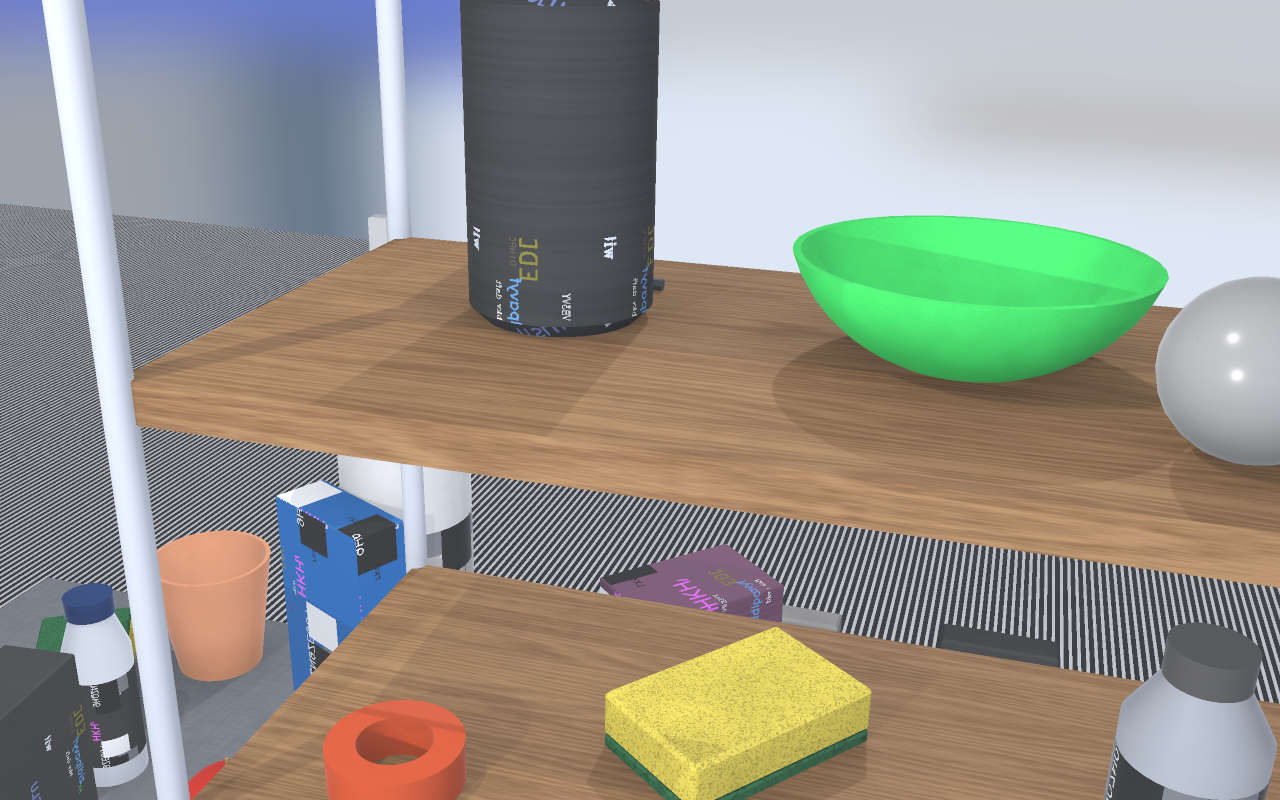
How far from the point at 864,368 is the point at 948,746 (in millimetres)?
196

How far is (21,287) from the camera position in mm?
4951

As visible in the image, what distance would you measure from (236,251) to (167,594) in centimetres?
488.9

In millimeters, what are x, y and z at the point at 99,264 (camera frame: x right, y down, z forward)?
(-178, -45, 417)

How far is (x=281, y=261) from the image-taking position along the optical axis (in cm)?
538.1

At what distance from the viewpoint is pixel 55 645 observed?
91.8 cm

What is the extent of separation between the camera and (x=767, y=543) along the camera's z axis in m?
3.06

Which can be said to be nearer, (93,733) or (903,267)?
(903,267)

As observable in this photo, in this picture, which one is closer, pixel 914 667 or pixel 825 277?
pixel 825 277

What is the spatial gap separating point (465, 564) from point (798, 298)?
1.330ft

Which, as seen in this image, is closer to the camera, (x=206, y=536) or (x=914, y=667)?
(x=914, y=667)

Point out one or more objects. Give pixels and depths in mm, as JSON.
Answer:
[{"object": "bowl", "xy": [978, 278], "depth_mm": 518}]

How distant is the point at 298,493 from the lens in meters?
0.83

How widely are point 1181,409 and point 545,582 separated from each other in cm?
254.9

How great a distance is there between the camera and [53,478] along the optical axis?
3.33 meters

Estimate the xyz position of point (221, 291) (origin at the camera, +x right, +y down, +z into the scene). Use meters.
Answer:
(-1.634, -0.424, 4.951)

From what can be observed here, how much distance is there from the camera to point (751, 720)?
1.723 ft

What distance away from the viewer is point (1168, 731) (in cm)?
43.0
